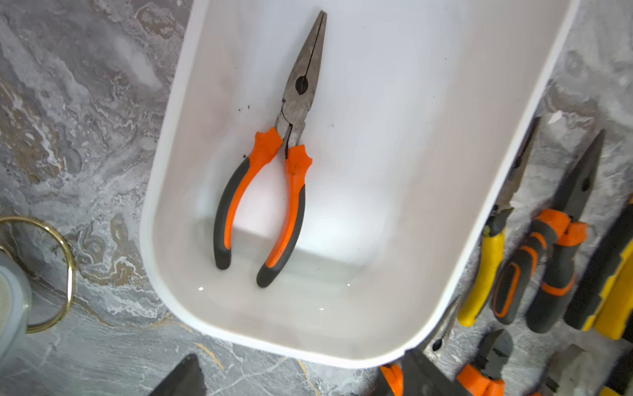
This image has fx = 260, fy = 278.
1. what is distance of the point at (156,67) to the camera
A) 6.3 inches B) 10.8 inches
A) 6.3 inches
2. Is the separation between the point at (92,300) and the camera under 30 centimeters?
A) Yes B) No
A) Yes
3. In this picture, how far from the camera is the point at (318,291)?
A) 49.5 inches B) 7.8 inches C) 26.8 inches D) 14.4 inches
B) 7.8 inches
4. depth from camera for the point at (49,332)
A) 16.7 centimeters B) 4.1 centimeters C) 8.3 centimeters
A) 16.7 centimeters
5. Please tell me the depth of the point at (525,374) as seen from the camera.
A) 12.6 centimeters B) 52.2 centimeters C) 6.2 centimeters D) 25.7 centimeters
D) 25.7 centimeters
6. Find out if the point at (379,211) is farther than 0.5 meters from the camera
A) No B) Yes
A) No
